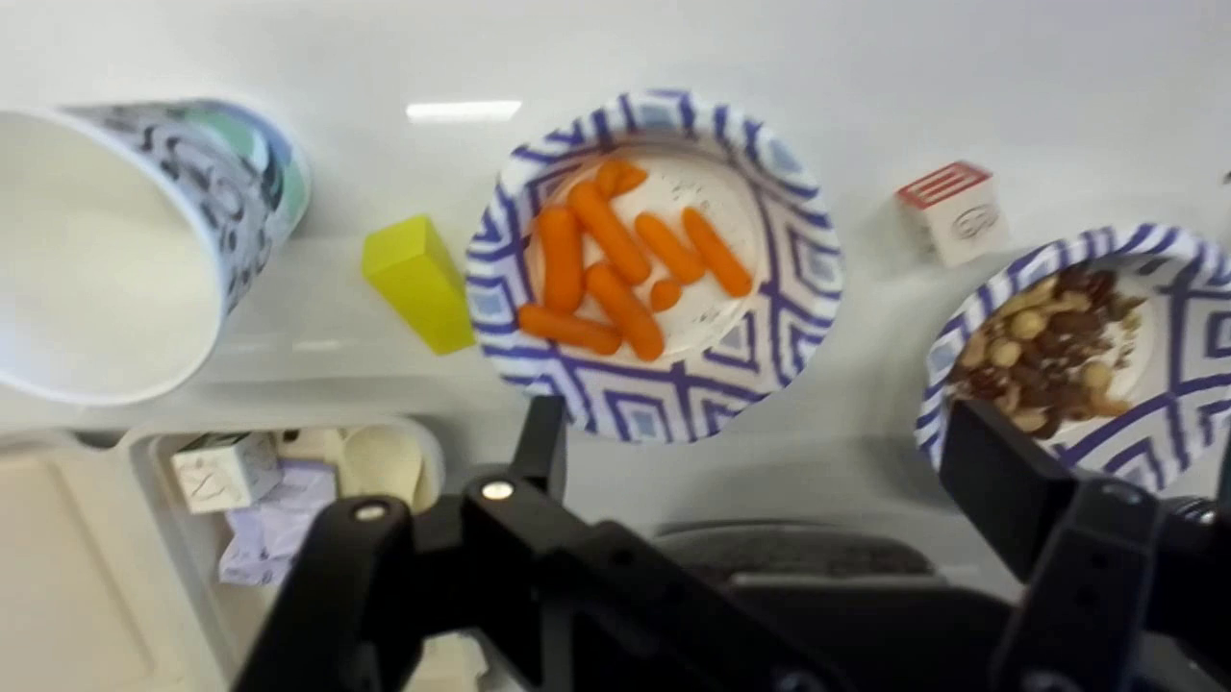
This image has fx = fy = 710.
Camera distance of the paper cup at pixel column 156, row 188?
0.190 m.
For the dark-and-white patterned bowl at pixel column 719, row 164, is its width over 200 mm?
No.
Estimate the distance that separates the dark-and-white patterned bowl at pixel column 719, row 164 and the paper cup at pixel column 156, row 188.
0.195 m.
